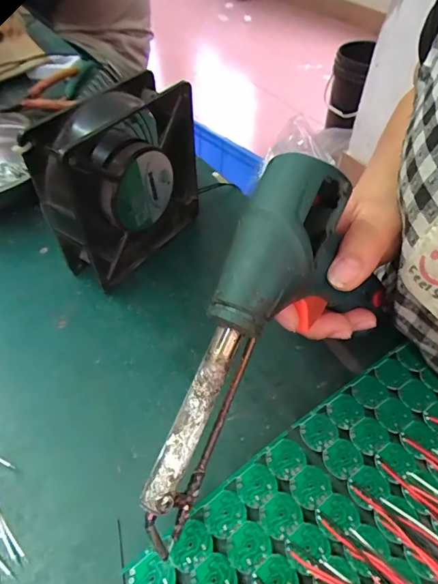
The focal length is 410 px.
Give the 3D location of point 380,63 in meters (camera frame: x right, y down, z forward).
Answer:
(0.572, -0.808, 1.451)

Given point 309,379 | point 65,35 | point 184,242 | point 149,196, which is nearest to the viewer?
point 309,379

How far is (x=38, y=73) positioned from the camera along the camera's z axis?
58.4 cm

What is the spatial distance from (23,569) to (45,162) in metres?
0.22

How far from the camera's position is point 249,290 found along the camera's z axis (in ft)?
0.57

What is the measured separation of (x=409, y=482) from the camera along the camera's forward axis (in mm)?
216

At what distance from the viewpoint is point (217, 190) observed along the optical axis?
1.287 ft

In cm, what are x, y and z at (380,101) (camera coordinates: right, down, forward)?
(61.6, -72.6, 156.4)

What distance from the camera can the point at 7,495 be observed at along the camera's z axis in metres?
0.22

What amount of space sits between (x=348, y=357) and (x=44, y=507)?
200mm

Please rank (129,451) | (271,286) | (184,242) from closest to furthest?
(271,286) < (129,451) < (184,242)

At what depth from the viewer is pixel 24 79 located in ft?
1.89

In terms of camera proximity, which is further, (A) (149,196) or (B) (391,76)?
(B) (391,76)

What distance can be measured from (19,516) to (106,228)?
0.634 ft

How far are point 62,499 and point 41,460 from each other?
0.03m

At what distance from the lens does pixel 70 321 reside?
29.5 centimetres

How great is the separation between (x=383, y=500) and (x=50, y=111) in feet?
1.77

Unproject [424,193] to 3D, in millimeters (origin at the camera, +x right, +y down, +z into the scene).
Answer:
(97, -46, 192)

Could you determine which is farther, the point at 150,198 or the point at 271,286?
the point at 150,198

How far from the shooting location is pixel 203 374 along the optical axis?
0.579 feet

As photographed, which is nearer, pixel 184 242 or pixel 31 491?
pixel 31 491

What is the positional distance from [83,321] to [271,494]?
0.17m

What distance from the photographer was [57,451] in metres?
0.23
